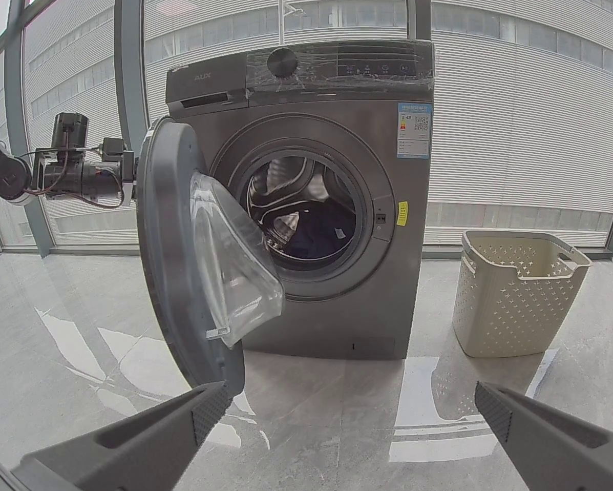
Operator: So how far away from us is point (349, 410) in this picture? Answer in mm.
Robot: 623 mm
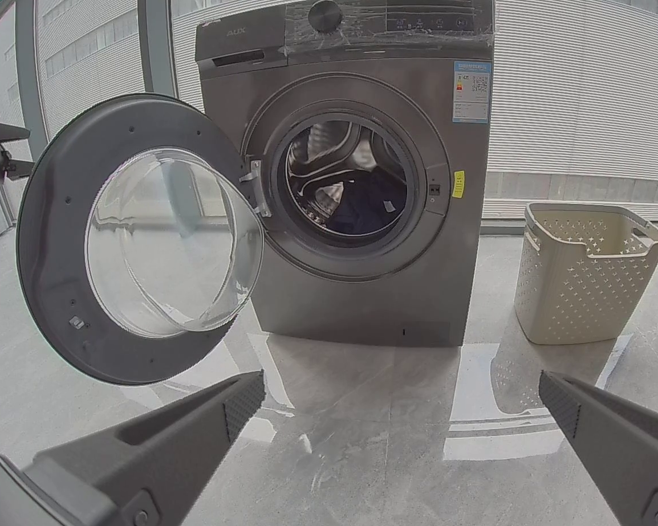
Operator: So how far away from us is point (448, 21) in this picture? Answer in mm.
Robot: 362 mm
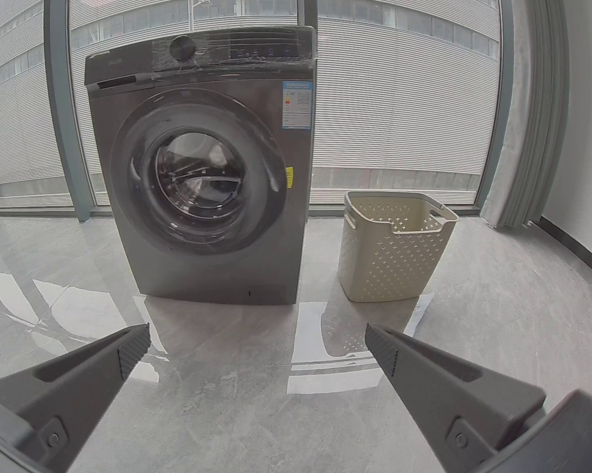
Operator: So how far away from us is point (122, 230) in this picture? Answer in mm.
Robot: 601 mm
